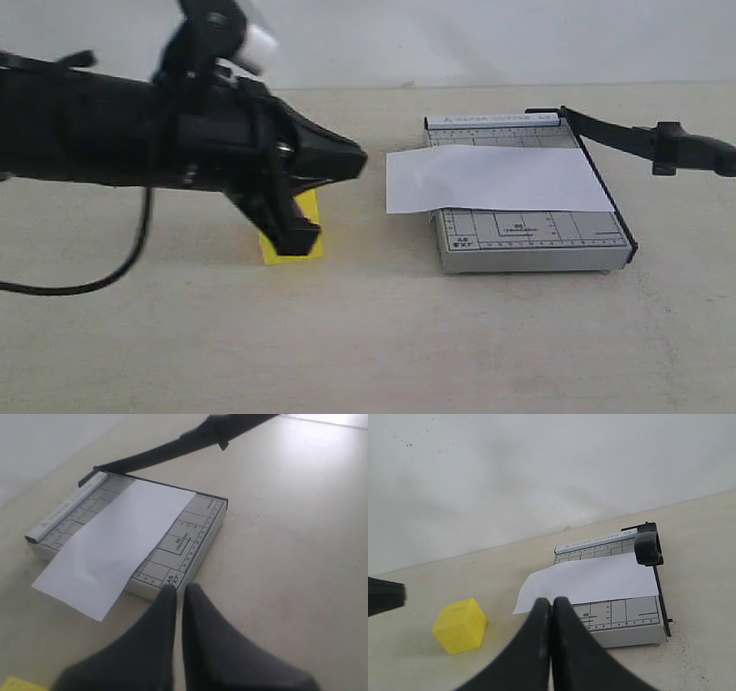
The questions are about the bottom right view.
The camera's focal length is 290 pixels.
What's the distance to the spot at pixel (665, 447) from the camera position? About 57.4 centimetres from the camera.
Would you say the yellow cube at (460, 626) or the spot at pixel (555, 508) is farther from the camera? The spot at pixel (555, 508) lies farther out.
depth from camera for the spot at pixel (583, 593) Roughly 44.9 centimetres from the viewpoint.
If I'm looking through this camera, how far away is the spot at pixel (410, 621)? I'd say 67.2 centimetres.
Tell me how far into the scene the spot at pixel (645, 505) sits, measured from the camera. 65.7 centimetres.
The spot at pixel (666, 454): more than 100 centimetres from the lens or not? No.
